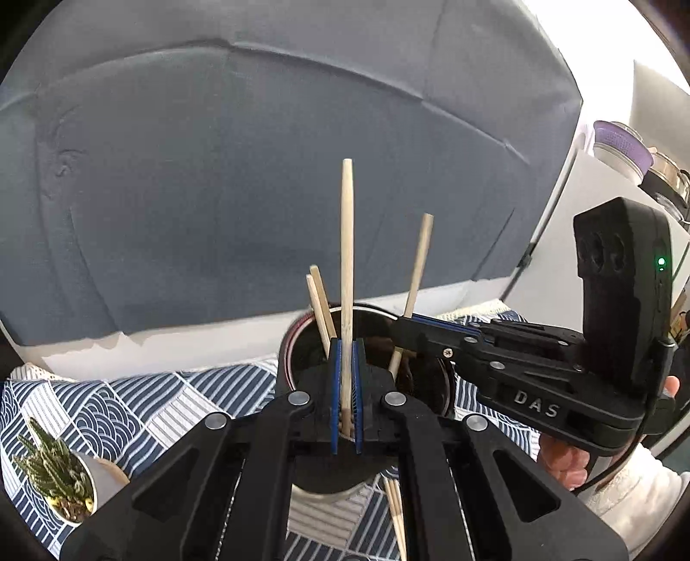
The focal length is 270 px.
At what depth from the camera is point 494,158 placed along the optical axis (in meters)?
0.351

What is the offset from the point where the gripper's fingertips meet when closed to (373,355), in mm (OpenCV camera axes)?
(22, 19, 58)

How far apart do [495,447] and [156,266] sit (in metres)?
0.299

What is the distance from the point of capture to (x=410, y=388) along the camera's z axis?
17.5 centimetres

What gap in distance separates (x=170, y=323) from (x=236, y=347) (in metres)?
0.105

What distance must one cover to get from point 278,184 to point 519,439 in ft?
1.508

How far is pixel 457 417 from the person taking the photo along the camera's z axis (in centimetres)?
29.8

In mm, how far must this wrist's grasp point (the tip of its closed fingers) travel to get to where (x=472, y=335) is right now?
70

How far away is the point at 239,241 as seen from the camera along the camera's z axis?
0.852ft

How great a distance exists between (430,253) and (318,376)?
382 mm

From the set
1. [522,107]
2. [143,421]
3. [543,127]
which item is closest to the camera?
[143,421]

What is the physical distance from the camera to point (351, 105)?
0.215 metres

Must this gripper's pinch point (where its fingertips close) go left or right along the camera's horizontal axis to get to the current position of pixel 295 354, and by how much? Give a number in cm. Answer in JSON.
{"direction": "left", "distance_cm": 2.7}

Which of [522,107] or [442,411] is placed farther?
[522,107]

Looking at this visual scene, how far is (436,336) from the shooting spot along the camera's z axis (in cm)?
13.7

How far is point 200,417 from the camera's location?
0.219 meters

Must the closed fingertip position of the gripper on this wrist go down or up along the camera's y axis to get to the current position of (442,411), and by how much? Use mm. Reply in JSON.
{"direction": "down", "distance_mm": 39}

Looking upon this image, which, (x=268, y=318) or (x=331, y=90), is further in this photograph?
(x=268, y=318)

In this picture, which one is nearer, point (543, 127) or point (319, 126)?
point (319, 126)

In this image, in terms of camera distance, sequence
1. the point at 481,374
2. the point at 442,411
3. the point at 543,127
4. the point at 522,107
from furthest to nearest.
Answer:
the point at 543,127 > the point at 522,107 > the point at 442,411 > the point at 481,374

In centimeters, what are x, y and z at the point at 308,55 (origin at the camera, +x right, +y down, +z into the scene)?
(-3.1, -19.4, 16.5)

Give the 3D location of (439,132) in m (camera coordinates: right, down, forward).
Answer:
(0.118, -0.185, 0.278)

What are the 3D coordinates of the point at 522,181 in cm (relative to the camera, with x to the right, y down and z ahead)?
(37.2, -20.7, 43.3)

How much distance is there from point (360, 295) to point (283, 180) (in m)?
0.231

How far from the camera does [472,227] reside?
1.455 ft

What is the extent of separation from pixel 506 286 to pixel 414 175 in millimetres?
672

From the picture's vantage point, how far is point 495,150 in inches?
13.41
